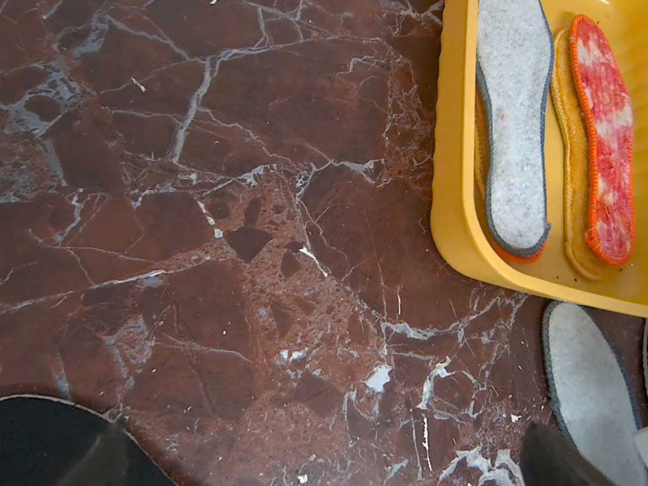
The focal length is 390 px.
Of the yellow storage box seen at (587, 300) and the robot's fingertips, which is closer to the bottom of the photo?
the robot's fingertips
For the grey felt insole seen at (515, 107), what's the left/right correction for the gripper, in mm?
159 mm to the right
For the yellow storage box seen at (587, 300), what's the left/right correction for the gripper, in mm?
174 mm to the right
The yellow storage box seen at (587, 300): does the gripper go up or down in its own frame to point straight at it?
down
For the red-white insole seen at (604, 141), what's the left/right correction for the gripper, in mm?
259 mm to the right
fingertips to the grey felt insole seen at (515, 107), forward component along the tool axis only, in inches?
10.8 in
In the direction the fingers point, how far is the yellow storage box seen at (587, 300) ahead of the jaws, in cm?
14.9 cm
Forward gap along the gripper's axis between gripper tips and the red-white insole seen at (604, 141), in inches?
11.7 in
